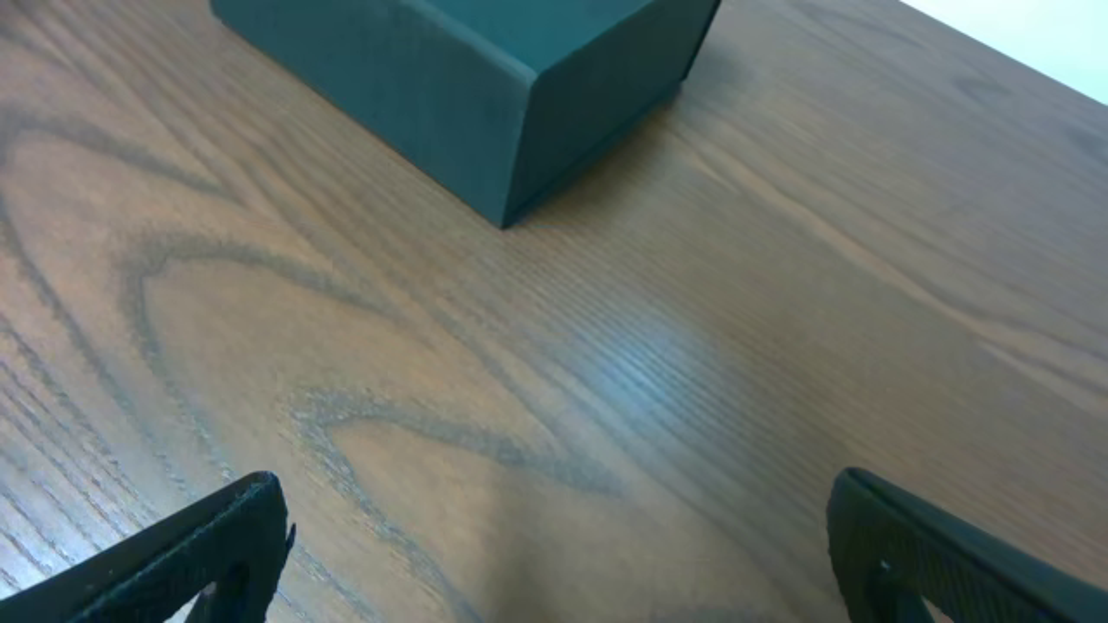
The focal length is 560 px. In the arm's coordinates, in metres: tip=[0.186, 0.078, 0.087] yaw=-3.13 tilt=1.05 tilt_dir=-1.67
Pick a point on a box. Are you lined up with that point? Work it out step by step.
Box: at (502, 87)
Where the gripper would land if lowered straight down: (491, 598)
Offset right in the image ~ -0.014 m
Offset up in the image ~ 0.153 m
Image right, in the arm's axes = (cos(yaw), sin(yaw)) = (cos(-3.13), sin(-3.13)) = (-1.000, -0.012)
Image up, in the arm's axes = (-sin(yaw), cos(yaw)) = (0.012, -1.000)
Move = offset right * image right + offset up * image up = -0.014 * (-1.000, -0.012) + 0.153 * (0.012, -1.000) = (0.016, -0.153) m
Target = tip + move = (0.186, 0.078) + (0.016, -0.153) = (0.202, -0.075) m
Length of the move = sqrt(0.016**2 + (-0.153)**2) = 0.154 m
Lined up (within 0.02 m)? 0.154 >= 0.02, so no
